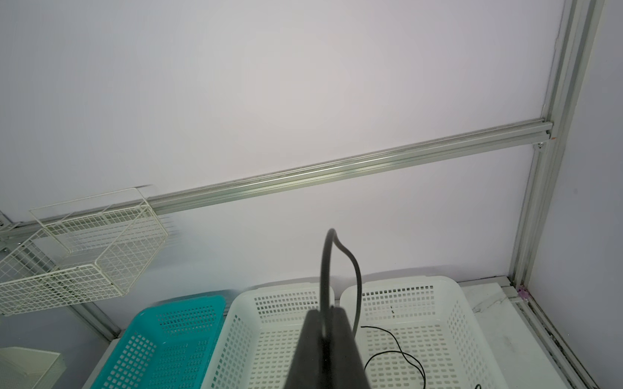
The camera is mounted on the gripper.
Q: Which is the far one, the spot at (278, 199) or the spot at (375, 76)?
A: The spot at (278, 199).
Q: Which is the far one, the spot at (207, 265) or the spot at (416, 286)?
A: The spot at (207, 265).
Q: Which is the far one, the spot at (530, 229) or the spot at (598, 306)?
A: The spot at (530, 229).
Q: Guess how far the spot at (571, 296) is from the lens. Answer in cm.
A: 49.7 cm.
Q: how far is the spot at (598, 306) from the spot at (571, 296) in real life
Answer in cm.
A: 6.0 cm.
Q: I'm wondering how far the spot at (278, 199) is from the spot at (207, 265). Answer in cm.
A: 28.2 cm.
